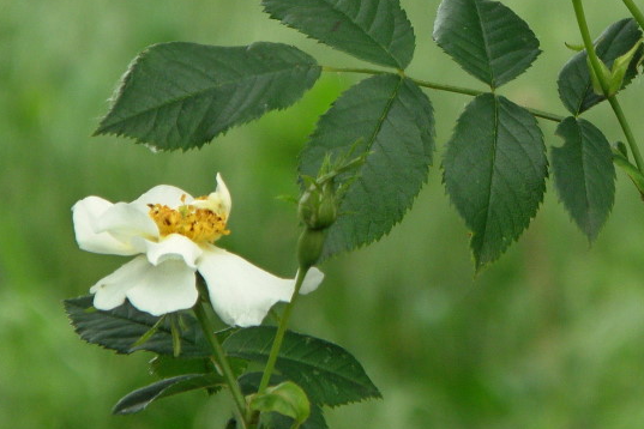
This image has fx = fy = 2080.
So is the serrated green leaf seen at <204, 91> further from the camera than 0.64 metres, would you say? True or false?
false
